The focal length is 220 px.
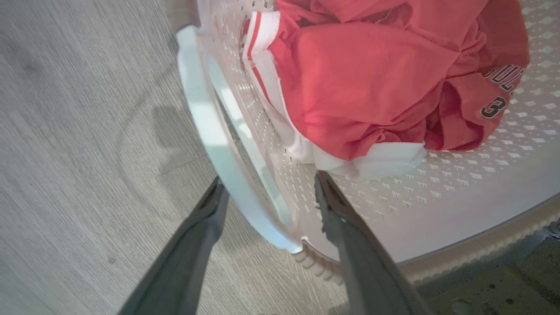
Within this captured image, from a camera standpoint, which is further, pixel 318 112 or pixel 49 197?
pixel 49 197

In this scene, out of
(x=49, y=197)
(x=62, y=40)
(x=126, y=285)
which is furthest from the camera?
(x=126, y=285)

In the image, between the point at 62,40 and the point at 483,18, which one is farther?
the point at 62,40

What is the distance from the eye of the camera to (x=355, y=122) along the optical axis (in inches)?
7.62

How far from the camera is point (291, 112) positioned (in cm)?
18.3

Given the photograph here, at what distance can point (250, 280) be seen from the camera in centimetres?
31.7

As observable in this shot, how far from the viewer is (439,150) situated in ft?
0.69

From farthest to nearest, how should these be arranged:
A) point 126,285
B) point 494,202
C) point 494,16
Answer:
point 126,285, point 494,16, point 494,202

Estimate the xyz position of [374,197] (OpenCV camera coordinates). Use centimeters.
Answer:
(8.3, 4.0, 18.5)

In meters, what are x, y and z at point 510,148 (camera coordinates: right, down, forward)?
(0.206, -0.003, 0.180)

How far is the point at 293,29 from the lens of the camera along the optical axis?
0.577ft

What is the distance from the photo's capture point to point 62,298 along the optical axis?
1.005 ft

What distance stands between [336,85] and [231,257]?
10.48 inches

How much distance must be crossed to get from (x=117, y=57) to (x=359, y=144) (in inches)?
10.56

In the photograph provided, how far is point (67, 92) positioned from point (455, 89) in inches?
15.69

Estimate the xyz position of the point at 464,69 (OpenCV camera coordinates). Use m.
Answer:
(0.178, -0.078, 0.198)

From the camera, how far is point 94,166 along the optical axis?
0.25 meters

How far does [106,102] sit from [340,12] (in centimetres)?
25.6

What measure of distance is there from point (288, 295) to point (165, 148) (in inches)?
11.40

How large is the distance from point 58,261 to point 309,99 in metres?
0.41

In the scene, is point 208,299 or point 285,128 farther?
point 208,299

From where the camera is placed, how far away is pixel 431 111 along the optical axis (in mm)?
203

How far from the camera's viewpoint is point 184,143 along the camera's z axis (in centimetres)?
25.5
